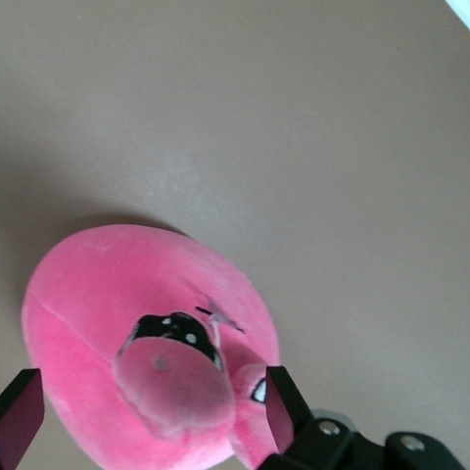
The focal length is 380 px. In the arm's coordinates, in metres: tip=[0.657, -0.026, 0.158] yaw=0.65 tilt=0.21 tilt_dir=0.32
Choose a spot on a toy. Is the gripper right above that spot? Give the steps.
Toy: at (152, 338)
Going straight down, the gripper lands at: (154, 374)
Error right in the picture ≈ -0.001 m
Error up in the picture ≈ 0.014 m
Picture right, in the arm's axes = (cos(yaw), sin(yaw)) = (cos(0.65), sin(0.65)) = (0.796, 0.605)
Picture up, in the arm's axes = (-sin(yaw), cos(yaw)) = (-0.605, 0.796)
Move = error right · picture right + error up · picture up = -0.001 · (0.796, 0.605) + 0.014 · (-0.605, 0.796) = (-0.009, 0.011) m
Goal = tip + move = (0.657, -0.026) + (-0.009, 0.011) = (0.648, -0.015) m
Distance to move = √((-0.009)² + 0.011²) = 0.014 m
Lined up (within 0.02 m)? 0.014 < 0.02, so yes
